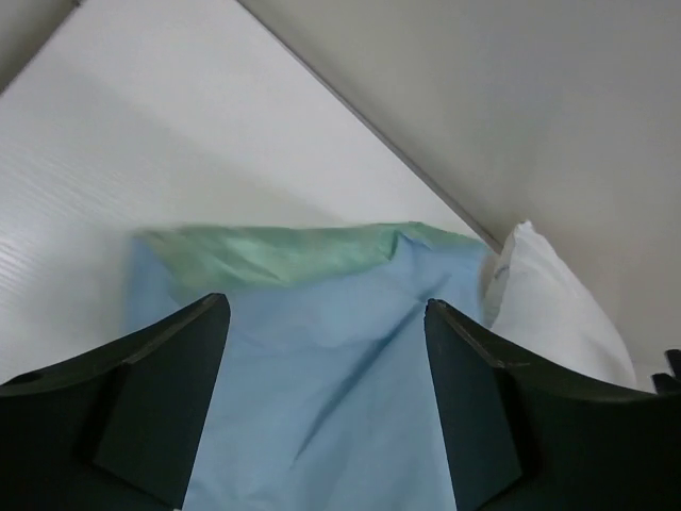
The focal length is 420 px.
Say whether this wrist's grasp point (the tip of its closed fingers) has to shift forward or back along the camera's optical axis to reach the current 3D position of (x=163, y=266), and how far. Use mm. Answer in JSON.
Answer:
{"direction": "forward", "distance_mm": 239}

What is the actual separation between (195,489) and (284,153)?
1.151 ft

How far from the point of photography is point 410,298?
0.548 metres

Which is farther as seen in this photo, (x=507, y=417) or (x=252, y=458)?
(x=252, y=458)

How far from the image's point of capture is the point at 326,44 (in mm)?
458

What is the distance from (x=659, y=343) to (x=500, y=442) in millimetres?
949

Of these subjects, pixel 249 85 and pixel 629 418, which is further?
pixel 249 85

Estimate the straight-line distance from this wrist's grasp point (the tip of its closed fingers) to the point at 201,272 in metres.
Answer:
0.287

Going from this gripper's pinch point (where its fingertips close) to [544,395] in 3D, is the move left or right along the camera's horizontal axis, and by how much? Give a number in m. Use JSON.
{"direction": "right", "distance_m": 0.038}

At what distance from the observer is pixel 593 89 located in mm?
372

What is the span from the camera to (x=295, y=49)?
485mm

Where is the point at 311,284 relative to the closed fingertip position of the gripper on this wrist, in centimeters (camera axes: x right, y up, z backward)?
(-2.7, -1.2, -32.7)

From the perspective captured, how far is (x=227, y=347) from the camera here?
421 millimetres

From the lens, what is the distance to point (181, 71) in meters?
0.404

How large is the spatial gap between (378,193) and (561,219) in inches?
10.16

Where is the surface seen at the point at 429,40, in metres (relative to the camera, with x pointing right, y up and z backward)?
(0.085, 0.210, -0.398)

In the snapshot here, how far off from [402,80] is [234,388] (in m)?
0.375

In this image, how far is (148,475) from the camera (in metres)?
0.091

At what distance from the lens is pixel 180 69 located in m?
0.403

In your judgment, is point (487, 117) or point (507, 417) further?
point (487, 117)

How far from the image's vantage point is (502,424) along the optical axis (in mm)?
79

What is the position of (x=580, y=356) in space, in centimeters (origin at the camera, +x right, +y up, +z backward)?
(31.8, -12.8, -54.9)

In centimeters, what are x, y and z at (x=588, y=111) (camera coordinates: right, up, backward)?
(23.7, 14.1, -39.5)

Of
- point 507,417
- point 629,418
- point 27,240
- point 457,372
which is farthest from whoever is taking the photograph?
point 27,240

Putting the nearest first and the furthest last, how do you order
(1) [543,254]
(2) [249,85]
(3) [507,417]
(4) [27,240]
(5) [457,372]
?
1. (3) [507,417]
2. (5) [457,372]
3. (4) [27,240]
4. (2) [249,85]
5. (1) [543,254]

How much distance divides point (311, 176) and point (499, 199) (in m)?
0.279

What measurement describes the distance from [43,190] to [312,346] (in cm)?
29.6
